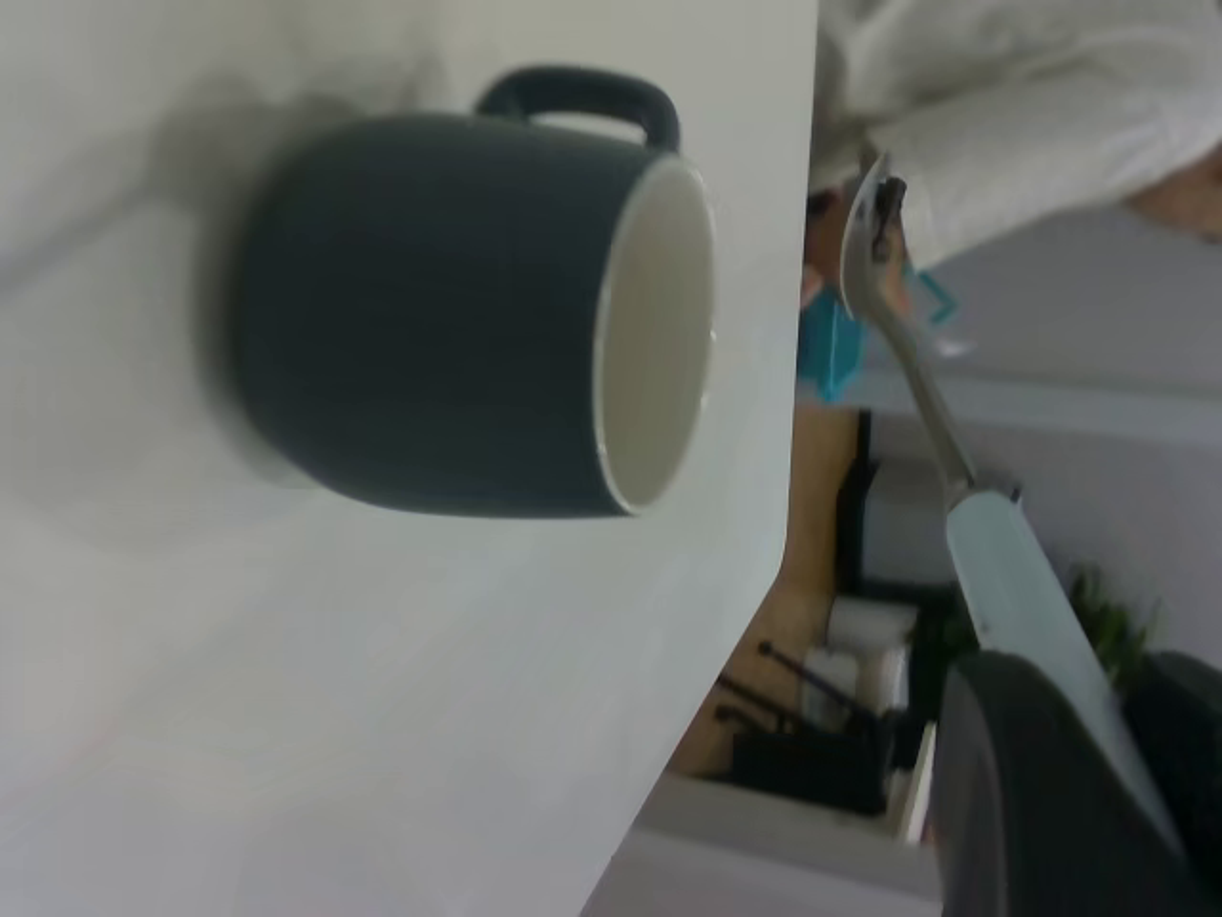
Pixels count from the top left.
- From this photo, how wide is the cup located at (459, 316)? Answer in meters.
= 0.118
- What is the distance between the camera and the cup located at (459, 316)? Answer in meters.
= 0.238
